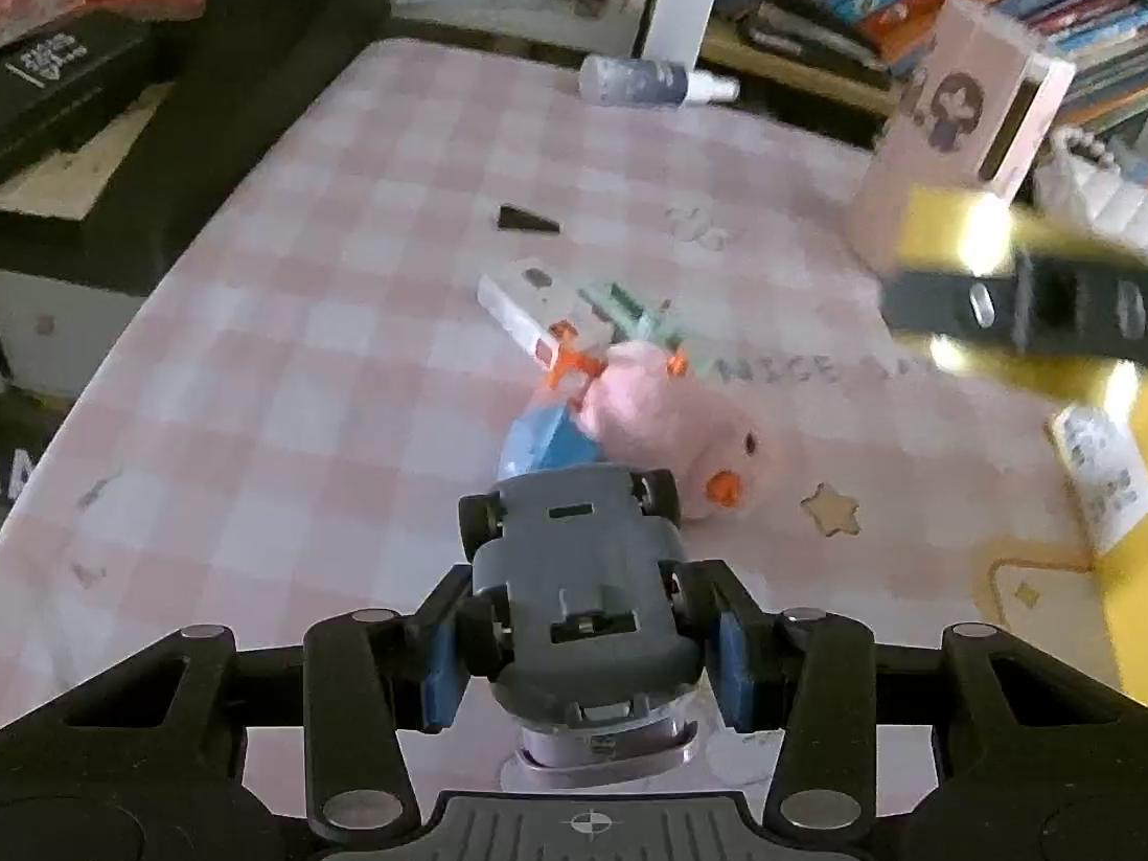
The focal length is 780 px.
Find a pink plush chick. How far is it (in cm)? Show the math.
Pixel: (646, 409)
Edge pixels: (598, 374), (756, 493)
Size in pixels = sqrt((756 - 598)^2 + (493 - 374)^2) = 198 px
Real size: about 6.7 cm
Distance from the camera = focal length * real size / size in pixels = 780 * 6.7 / 198 = 26.4 cm
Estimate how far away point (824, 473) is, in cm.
31.4
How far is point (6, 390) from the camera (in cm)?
93.9
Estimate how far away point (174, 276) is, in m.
0.31
